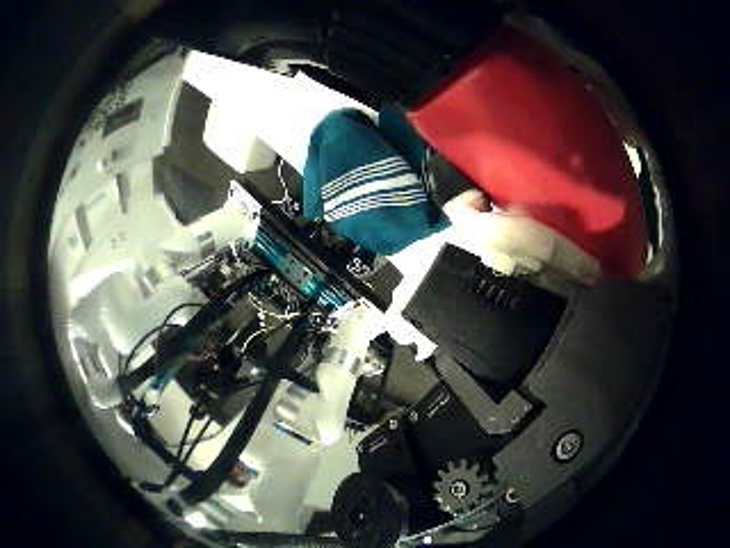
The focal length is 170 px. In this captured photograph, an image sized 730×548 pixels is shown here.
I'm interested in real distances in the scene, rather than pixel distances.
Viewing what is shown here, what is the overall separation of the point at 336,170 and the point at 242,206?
1.035 feet

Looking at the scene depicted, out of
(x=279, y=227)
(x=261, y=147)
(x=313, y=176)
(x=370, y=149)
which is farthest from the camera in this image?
(x=261, y=147)

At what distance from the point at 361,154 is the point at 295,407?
1.488 ft

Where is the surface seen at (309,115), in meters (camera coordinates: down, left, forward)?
(-0.335, 0.117, 0.281)

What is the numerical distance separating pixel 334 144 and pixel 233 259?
538 mm

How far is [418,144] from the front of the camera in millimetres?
246

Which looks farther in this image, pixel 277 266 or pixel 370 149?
pixel 277 266

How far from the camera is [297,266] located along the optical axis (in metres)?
0.450

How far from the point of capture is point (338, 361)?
0.366m

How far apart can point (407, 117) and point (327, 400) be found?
1.778ft

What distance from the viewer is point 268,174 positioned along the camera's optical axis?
3.784 feet

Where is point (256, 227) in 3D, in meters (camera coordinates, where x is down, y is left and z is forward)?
(-0.117, 0.288, 0.415)

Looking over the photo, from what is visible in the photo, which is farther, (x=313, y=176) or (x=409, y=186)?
(x=313, y=176)

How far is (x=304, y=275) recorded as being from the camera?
460 mm

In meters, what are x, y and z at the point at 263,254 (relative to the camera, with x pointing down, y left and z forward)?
(-0.048, 0.299, 0.475)

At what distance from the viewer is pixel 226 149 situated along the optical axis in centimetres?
70.6

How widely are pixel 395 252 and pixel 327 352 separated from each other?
0.288m

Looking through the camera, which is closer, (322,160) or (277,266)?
(322,160)

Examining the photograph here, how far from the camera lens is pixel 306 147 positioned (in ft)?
1.065

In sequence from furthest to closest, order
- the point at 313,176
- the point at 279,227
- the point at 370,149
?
the point at 279,227
the point at 313,176
the point at 370,149

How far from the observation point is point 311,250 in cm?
42.2

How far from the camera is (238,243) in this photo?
0.439 metres

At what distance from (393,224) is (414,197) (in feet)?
0.195
